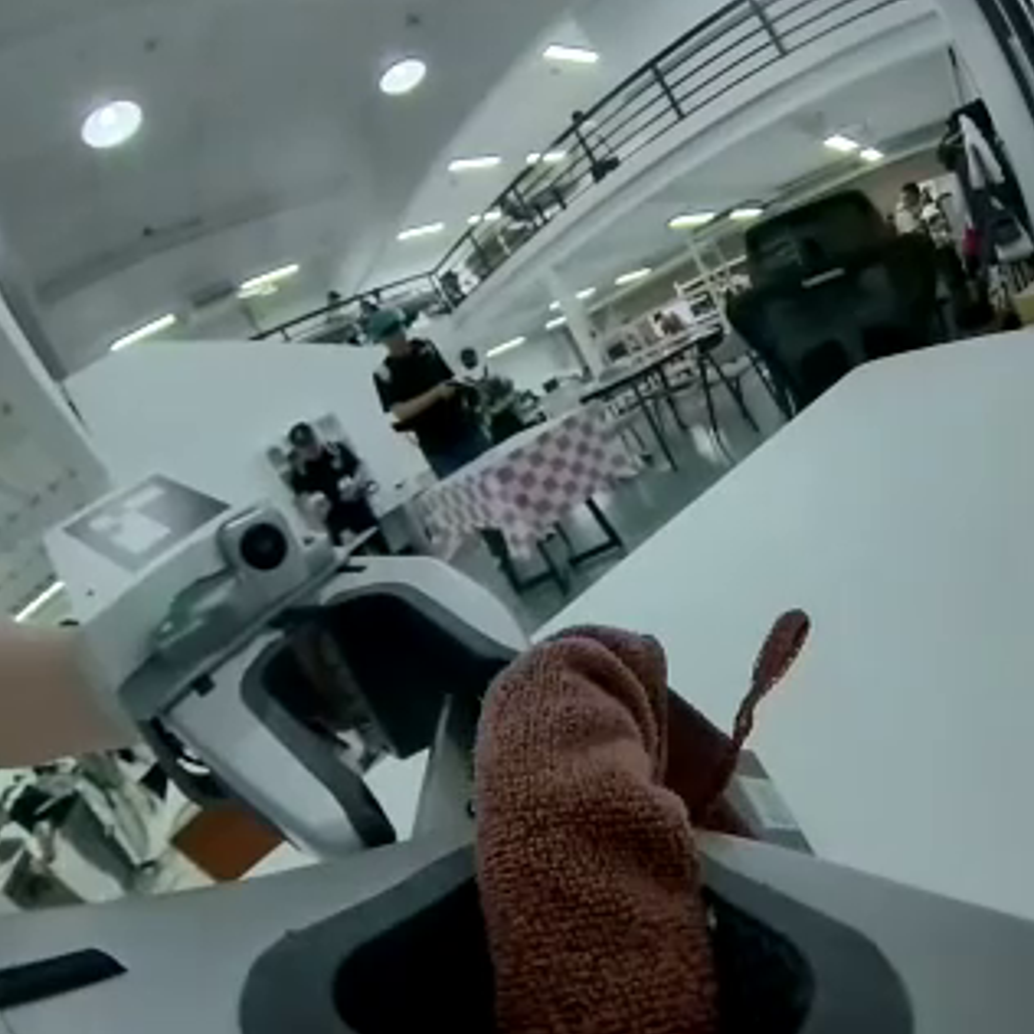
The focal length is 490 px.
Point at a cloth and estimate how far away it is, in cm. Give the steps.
Position in the image: (567, 463)
Edges: (500, 445), (551, 529)
Apparent size = √((551 − 500)² + (529 − 445)²) = 98 px
Real size ≈ 38.5 cm
Depth = focal length × real size / apparent size = 490 × 38.5 / 98 = 192.5 cm
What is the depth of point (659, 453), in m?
3.434
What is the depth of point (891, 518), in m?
0.342
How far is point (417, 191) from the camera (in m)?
4.619
